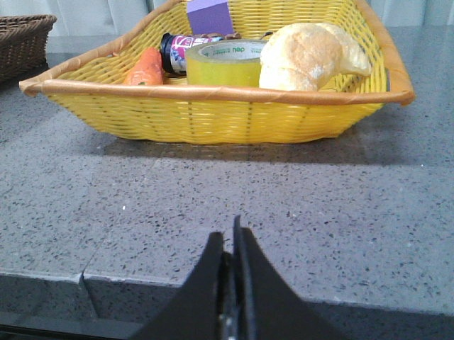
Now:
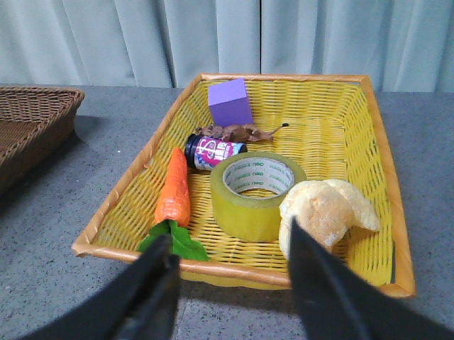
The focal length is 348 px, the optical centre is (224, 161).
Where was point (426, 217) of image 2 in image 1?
[421, 95]
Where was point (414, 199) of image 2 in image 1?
hidden
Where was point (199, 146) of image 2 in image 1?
[175, 44]
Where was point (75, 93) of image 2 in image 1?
[46, 16]
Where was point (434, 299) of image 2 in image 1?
[435, 145]
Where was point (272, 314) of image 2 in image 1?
[252, 163]
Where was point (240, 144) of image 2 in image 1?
[220, 37]
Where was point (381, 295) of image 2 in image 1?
on the gripper
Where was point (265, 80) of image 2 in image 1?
out of view
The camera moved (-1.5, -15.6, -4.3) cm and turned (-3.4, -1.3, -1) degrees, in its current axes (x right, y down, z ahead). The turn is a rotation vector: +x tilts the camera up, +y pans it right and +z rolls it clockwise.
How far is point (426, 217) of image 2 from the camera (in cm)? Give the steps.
In image 1: (421, 95)
Lens distortion: small
Without the rotation = (421, 95) rotated by (3.4, 1.3, 1) degrees = (436, 76)
Parallax in y = 76 - 217 = -141 px
Pixels from centre = 76 - 161 = -85 px
Depth = (focal length * move down - pixels from centre * move ahead) / parallax = (348 * (-15.6) - (-85) * (-4.3)) / (-141) = (-5428.8 - 365.5) / (-141) = -5794.3 / (-141) = 41.1 cm
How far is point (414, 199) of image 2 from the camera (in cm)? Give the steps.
In image 1: hidden, so can't triangulate
Estimated depth ≈ 43.8 cm
